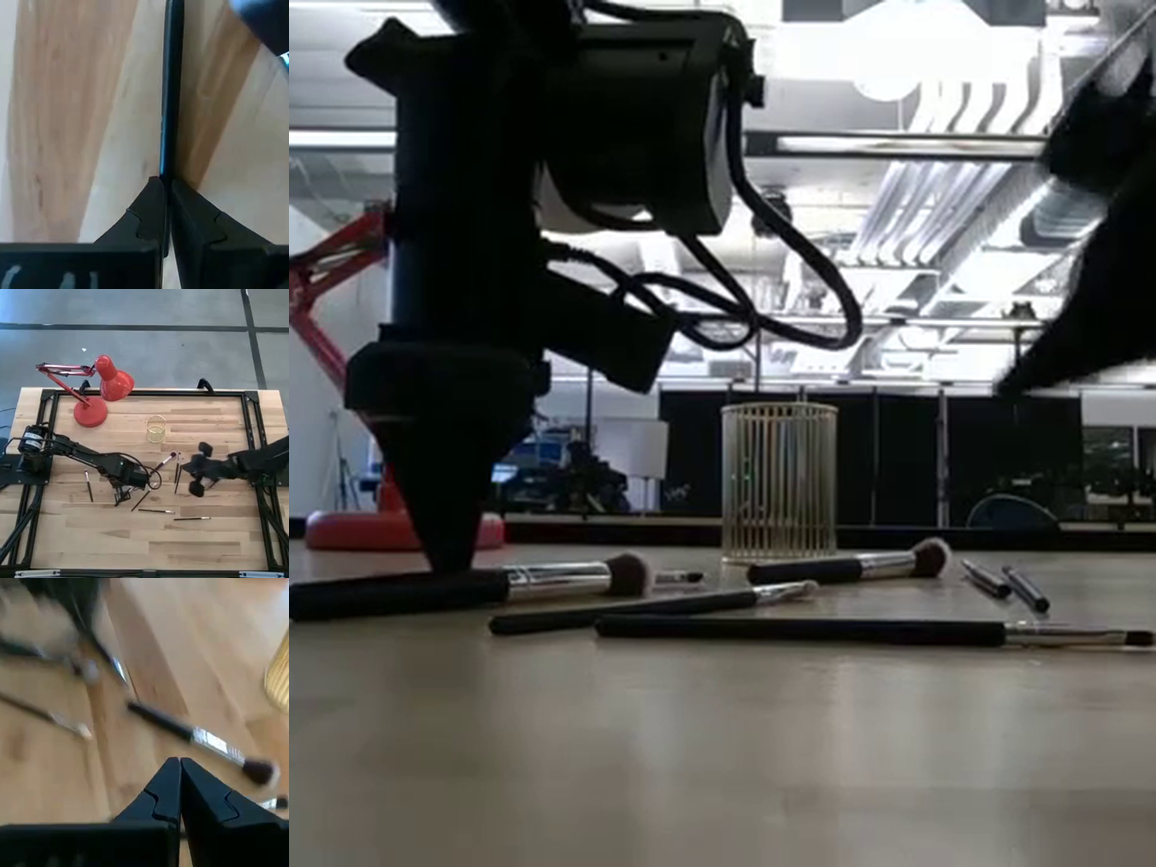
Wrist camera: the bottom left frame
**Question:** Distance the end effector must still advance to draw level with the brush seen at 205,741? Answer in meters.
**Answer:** 0.100 meters

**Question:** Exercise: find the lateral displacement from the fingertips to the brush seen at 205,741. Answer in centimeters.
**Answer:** 2.8 centimeters to the right

